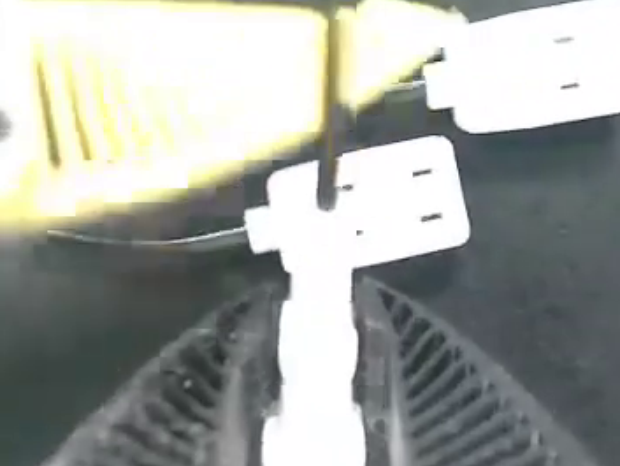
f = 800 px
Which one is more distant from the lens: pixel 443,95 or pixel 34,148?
pixel 443,95
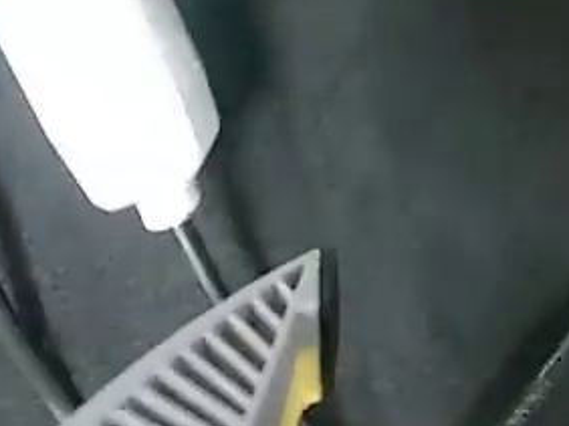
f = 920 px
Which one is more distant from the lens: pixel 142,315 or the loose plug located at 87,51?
pixel 142,315
